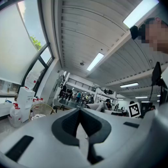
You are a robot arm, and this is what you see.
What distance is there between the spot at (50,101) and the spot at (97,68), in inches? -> 122 inches
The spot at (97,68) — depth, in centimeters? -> 264 centimeters
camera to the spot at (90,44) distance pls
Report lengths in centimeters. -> 147 centimeters
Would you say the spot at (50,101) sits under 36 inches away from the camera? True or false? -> false
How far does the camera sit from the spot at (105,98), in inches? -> 150 inches
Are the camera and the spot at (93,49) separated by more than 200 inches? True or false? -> false
